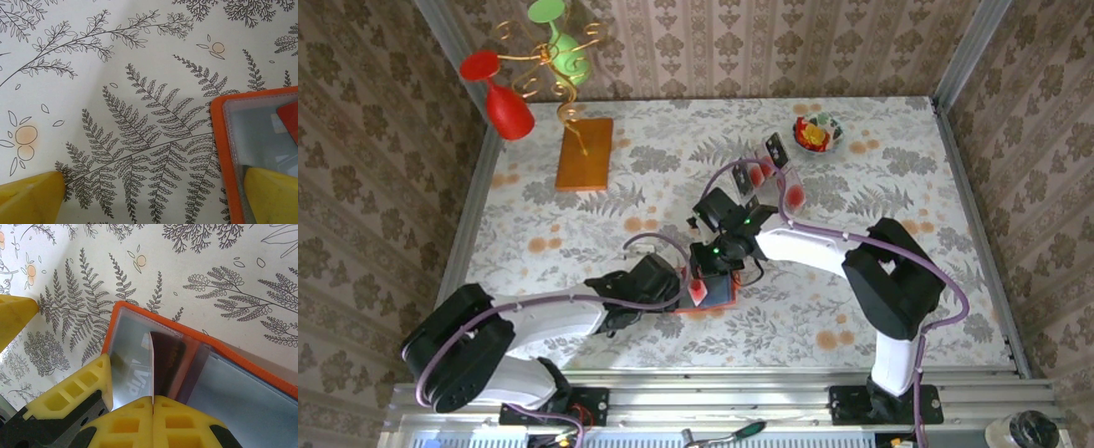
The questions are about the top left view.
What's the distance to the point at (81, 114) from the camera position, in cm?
Looks like 10.6 cm.
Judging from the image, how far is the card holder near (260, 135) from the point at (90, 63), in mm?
The distance is about 107 mm.
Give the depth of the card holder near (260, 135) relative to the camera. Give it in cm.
Approximately 10.0 cm.
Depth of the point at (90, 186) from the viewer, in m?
0.100 m or so.
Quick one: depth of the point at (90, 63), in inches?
Looks like 4.4 in.
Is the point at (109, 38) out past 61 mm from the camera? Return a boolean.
True
